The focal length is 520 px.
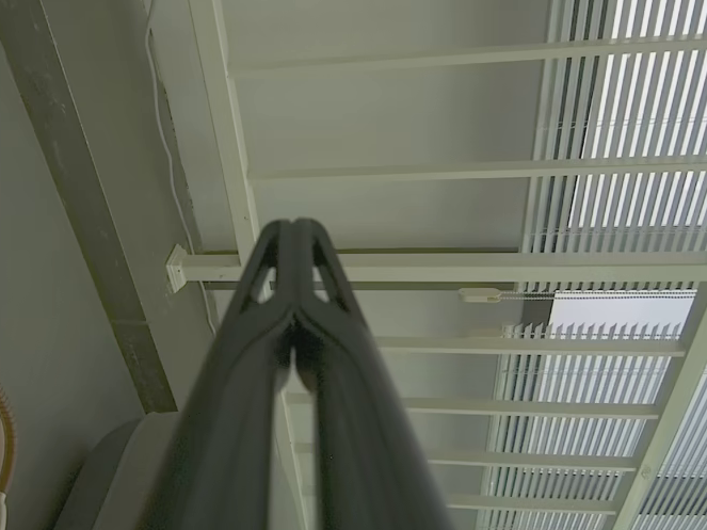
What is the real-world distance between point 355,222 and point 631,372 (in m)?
0.650

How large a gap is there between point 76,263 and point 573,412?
1051mm

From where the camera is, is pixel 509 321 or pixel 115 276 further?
pixel 509 321

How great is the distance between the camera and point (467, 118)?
40.48 inches

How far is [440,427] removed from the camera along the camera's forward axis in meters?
1.330

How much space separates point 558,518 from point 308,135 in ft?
3.718

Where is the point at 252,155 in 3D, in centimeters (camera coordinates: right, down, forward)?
(-21.6, -23.3, 107.9)

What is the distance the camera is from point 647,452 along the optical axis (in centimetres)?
119.1

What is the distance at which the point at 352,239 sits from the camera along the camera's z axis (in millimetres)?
1175

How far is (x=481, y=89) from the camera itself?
99.3 centimetres

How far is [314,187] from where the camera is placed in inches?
43.16

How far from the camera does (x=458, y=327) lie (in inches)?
49.78

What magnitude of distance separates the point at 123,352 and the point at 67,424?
0.614 ft

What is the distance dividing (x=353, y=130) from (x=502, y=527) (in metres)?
1.097

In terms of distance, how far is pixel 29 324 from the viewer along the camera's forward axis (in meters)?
0.648

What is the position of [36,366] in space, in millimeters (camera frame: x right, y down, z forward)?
(-428, 141, 666)

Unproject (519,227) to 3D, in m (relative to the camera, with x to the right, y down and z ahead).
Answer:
(0.339, -0.081, 1.147)

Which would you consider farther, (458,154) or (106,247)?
(458,154)

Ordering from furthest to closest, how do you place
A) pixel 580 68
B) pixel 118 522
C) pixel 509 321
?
pixel 509 321 > pixel 580 68 > pixel 118 522

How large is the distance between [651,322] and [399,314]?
50.1 cm

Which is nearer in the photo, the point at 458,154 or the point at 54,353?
the point at 54,353

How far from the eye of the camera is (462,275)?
0.967 metres

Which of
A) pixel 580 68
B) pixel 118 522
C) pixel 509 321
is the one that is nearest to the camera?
pixel 118 522
